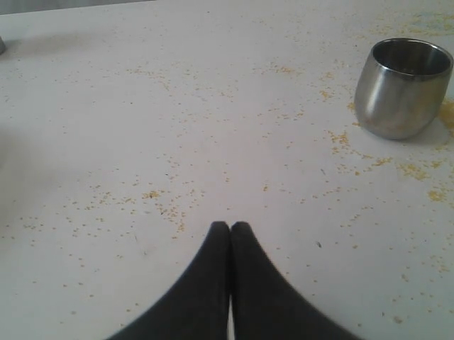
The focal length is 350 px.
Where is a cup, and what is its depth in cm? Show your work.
Pixel: (403, 86)
Endpoints: (383, 138), (418, 40)
Span in the image = √((418 - 383)² + (138 - 40)²) = 104 px
Actual span ≈ 9.4 cm
Depth = focal length × actual span / span in the image = 350 × 9.4 / 104 = 31.6 cm
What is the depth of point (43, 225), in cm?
28.9
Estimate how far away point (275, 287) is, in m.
0.077
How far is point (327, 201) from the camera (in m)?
0.290
